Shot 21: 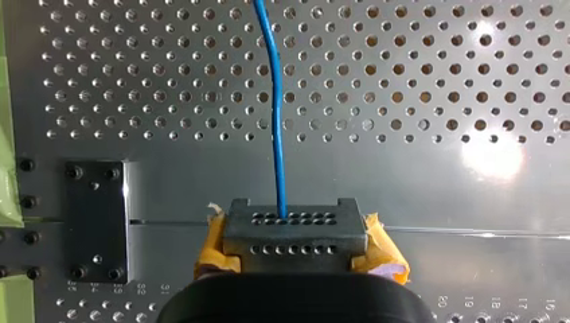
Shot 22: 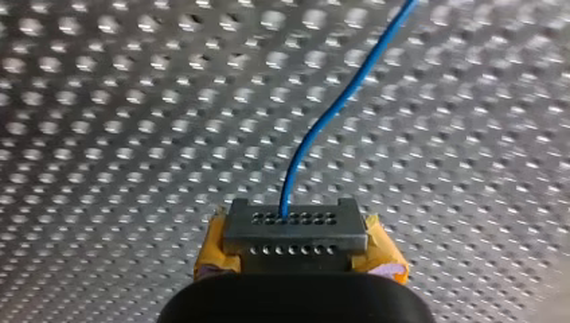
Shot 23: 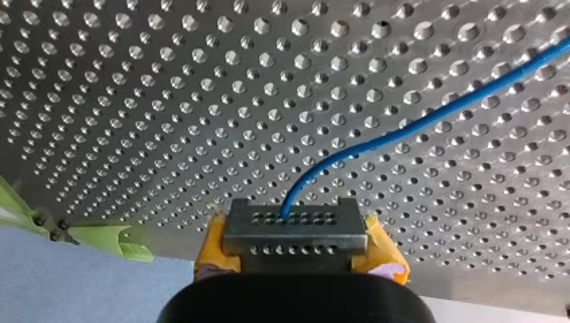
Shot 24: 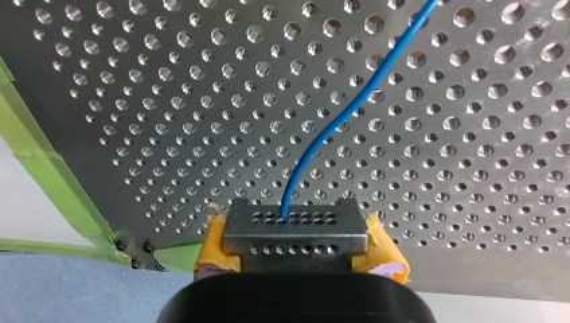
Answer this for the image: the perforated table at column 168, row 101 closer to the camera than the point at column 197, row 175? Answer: Yes.
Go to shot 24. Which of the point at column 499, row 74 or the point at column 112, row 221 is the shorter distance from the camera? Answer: The point at column 499, row 74.
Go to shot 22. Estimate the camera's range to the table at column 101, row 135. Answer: Roughly 25 centimeters.
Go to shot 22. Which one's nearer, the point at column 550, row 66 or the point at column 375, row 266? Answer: The point at column 375, row 266.
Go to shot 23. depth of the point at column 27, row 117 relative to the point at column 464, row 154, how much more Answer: Roughly 7 centimeters.
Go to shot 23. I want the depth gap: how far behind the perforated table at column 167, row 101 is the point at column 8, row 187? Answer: Roughly 13 centimeters.
